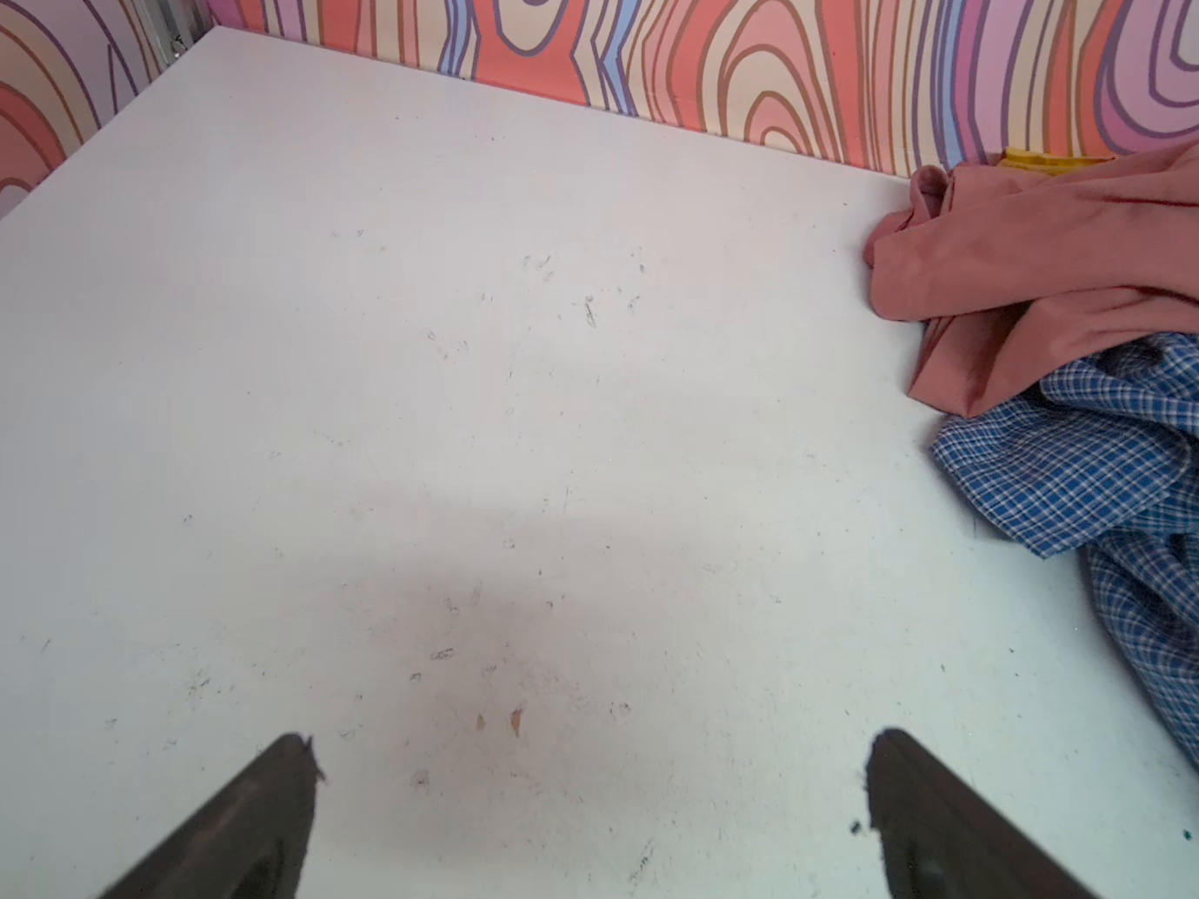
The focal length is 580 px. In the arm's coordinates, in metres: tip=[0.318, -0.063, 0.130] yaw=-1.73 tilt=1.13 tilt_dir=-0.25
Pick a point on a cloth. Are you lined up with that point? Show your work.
Cloth: pixel (1143, 461)
Going straight down, the gripper lands at: (519, 846)
Gap right in the picture ≈ 0.240 m
Gap up in the picture ≈ 0.118 m
Picture right, in the arm's axes = (cos(yaw), sin(yaw)) = (cos(-1.73), sin(-1.73)) = (-0.159, -0.987)
Picture up, in the arm's axes = (-sin(yaw), cos(yaw)) = (0.987, -0.159)
Move = gap right × picture right + gap up × picture up = 0.240 × (-0.159, -0.987) + 0.118 × (0.987, -0.159) = (0.078, -0.256) m
Target = tip + move = (0.318, -0.063) + (0.078, -0.256) = (0.396, -0.319) m
Length of the move = √(0.078² + (-0.256)²) = 0.268 m
Lined up (within 0.02 m)? 0.268 ≥ 0.02, so no
